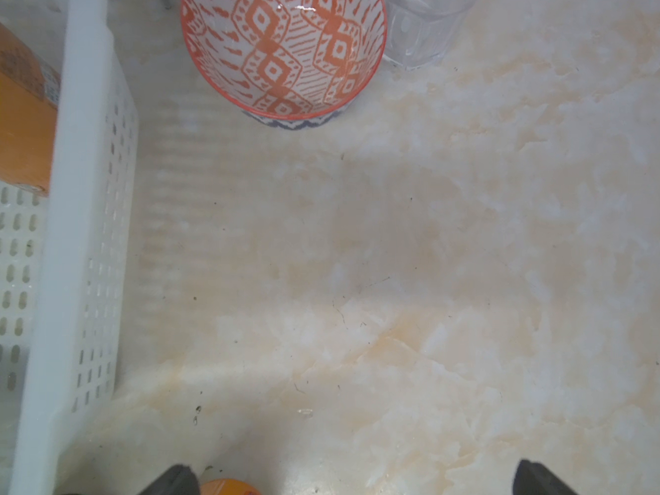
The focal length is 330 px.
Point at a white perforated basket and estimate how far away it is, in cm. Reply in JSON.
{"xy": [4, 302], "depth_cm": 21.1}
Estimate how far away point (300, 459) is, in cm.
22.4
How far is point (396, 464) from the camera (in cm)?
22.9
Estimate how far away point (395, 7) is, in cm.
20.5
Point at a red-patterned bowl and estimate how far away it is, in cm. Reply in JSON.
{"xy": [283, 25], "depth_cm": 23.1}
